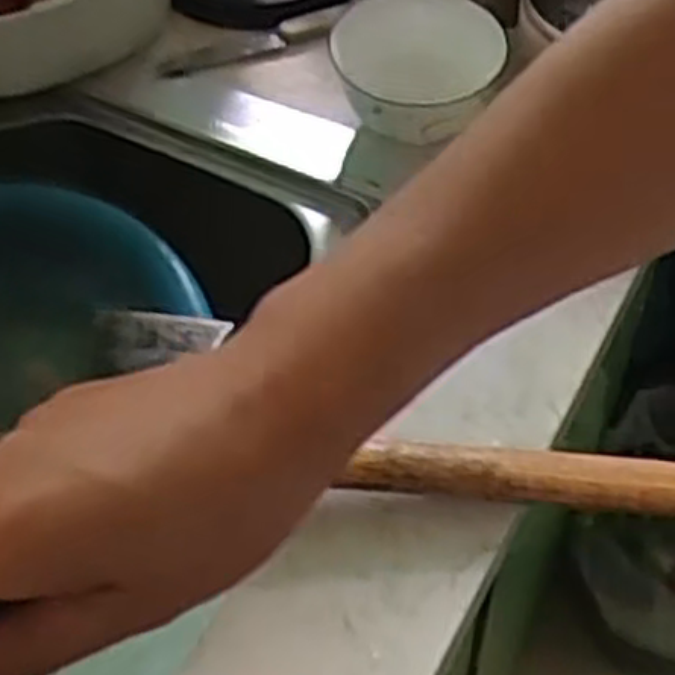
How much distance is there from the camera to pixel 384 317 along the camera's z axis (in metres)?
0.29

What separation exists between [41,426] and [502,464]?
0.30 metres

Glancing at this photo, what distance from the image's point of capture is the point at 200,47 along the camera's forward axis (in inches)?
30.48

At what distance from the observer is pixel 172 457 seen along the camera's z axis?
0.903 ft

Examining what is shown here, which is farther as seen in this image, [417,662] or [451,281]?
[417,662]

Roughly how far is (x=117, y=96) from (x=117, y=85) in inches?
0.41

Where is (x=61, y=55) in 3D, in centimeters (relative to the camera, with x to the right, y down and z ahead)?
(-18.9, -19.3, 74.9)

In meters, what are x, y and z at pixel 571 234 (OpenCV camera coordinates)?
(0.064, -0.028, 0.301)

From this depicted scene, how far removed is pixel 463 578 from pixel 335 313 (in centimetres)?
28.6

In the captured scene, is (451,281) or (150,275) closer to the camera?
(451,281)

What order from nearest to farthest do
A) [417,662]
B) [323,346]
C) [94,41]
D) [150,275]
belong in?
[323,346]
[417,662]
[150,275]
[94,41]

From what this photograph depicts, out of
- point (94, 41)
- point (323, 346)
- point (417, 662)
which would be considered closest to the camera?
point (323, 346)

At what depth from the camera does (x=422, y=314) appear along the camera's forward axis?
0.970 feet

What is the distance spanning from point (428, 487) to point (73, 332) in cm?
31.0

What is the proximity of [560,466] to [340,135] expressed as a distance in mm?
277

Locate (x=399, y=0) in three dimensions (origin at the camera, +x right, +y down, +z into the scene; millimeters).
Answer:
(39, -213, 685)

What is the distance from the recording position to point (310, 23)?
2.538ft

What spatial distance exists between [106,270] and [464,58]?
26.7cm

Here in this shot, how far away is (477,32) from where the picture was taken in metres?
0.69

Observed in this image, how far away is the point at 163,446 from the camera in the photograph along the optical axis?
27.7 cm

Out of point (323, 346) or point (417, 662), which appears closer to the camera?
point (323, 346)

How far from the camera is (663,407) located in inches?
45.52

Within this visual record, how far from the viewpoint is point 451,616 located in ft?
1.75
